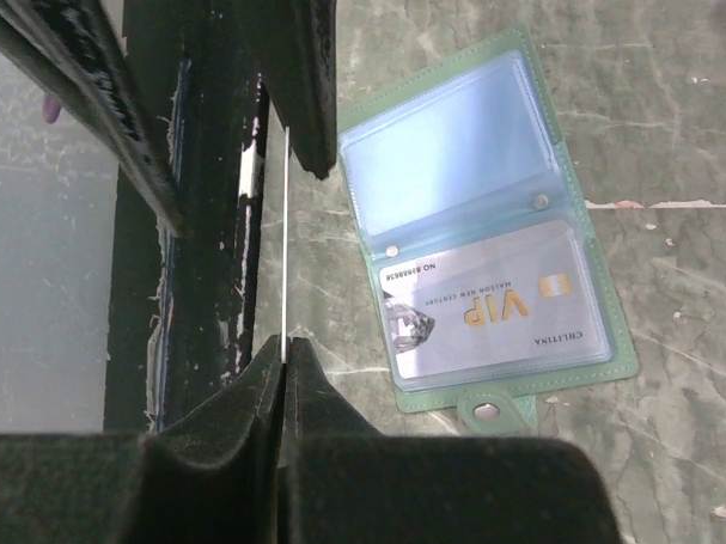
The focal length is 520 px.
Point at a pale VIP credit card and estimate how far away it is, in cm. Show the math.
Location: (490, 301)
Endpoints: (391, 341), (592, 286)
Size in pixels = sqrt((592 - 391)^2 + (341 - 286)^2) = 208 px
Real size: about 9.2 cm
Depth = focal length * real size / size in pixels = 520 * 9.2 / 208 = 23.0 cm
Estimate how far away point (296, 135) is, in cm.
13.3
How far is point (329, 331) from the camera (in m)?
0.281
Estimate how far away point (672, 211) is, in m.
0.204
